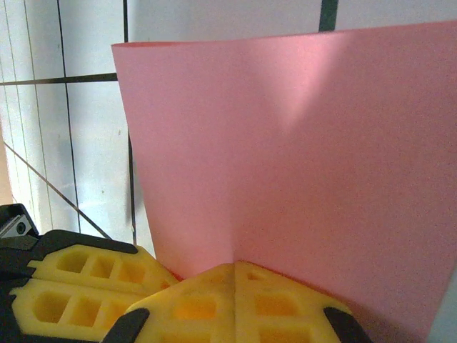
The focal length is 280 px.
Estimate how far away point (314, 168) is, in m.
0.069
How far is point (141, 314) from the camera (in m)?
0.062
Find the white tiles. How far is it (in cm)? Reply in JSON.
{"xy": [86, 143], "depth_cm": 18.7}
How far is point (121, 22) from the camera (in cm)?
13.0
